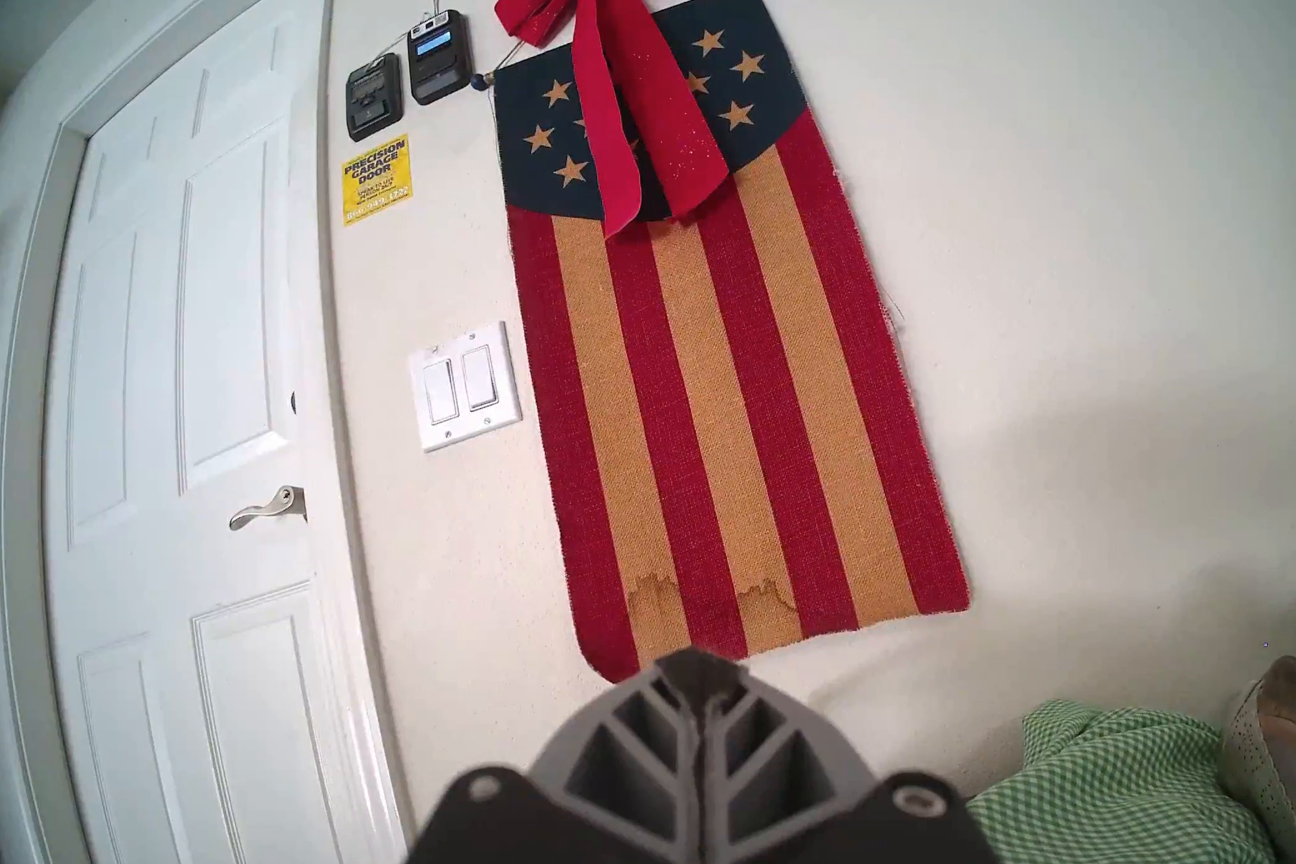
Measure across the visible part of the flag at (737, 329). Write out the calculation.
Physical span: about 34.2 cm
Edge pixels: (534, 391), (876, 288)
Span in pixels = sqrt((876 - 534)^2 + (391 - 288)^2) = 357 px
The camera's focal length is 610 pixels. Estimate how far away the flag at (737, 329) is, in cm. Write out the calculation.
Depth = focal length * physical span / span in pixels = 610 * 34.2 / 357 = 58.4 cm
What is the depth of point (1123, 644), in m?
0.479
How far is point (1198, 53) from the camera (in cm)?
51.9
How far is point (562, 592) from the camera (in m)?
0.578
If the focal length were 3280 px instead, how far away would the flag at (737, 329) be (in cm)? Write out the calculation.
Depth = focal length * physical span / span in pixels = 3280 * 34.2 / 357 = 314.2 cm
